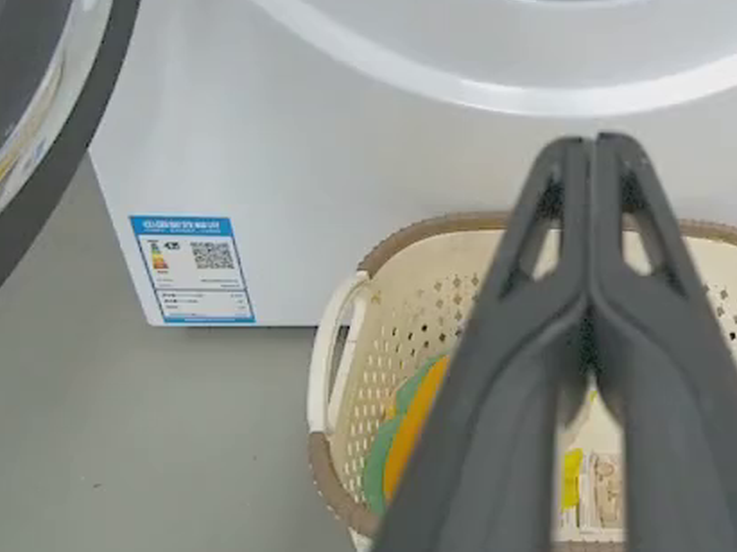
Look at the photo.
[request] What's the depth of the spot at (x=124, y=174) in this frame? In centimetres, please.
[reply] 63.6 centimetres
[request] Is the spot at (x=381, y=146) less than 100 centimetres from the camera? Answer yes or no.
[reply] yes
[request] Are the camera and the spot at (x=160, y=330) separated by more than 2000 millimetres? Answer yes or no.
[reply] no
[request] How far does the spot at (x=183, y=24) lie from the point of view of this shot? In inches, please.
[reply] 21.4 inches
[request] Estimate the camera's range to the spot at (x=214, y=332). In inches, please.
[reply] 30.6 inches
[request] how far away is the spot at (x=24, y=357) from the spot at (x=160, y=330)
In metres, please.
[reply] 0.100 metres
